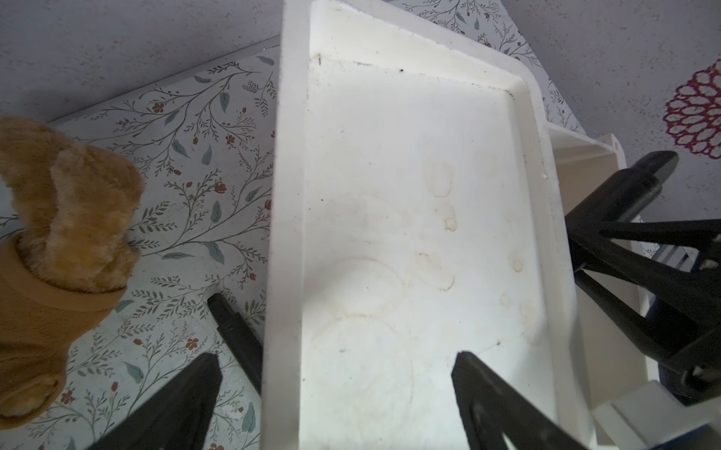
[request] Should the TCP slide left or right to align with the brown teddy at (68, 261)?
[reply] left
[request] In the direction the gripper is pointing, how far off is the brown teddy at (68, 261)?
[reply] 13.6cm
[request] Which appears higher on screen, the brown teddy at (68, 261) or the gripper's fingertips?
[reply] the brown teddy at (68, 261)
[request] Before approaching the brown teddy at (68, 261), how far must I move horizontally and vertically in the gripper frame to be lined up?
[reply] 26.2cm to the left; 5.1cm down
